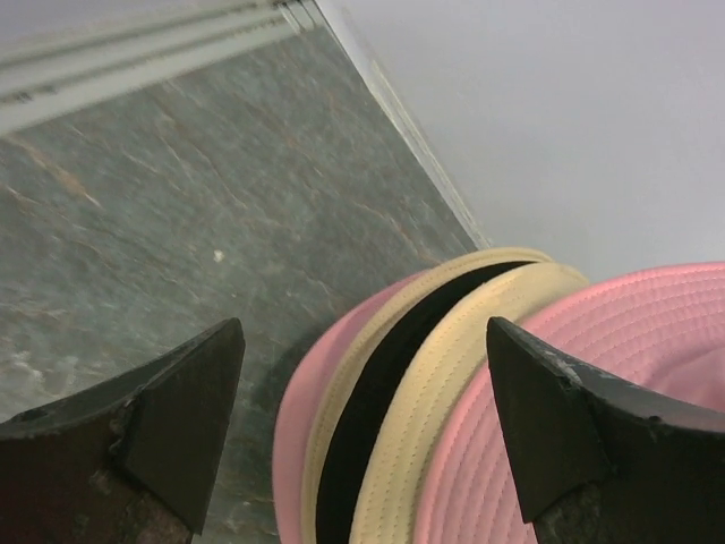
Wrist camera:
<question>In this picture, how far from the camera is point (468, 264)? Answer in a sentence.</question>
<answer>It's 27.0 centimetres away.</answer>
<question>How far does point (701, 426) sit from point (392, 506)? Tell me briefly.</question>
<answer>Somewhere around 15.5 centimetres.</answer>
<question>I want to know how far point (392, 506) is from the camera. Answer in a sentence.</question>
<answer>That's 18.9 centimetres.</answer>
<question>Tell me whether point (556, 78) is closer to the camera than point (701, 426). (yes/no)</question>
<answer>no</answer>
